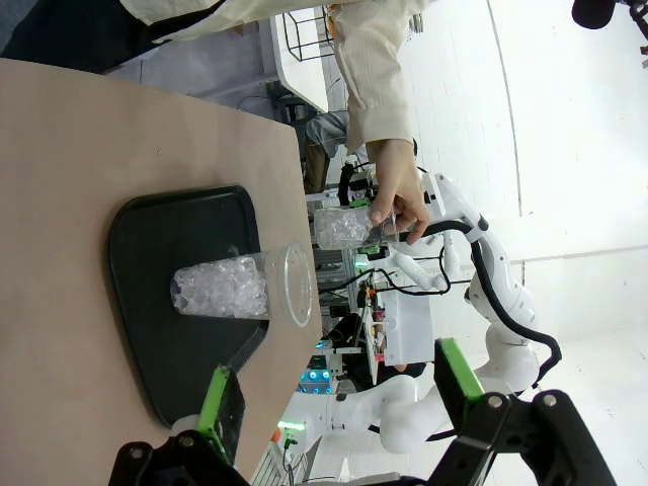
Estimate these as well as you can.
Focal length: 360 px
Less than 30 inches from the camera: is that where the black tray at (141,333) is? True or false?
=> True.
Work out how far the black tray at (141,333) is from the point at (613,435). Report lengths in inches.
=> 125.1 inches.
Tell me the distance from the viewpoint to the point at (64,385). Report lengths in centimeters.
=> 23.4 centimeters.
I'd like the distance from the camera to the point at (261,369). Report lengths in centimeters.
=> 64.8 centimeters.
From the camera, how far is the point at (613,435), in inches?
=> 79.3 inches.
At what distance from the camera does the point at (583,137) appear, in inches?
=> 121.4 inches.
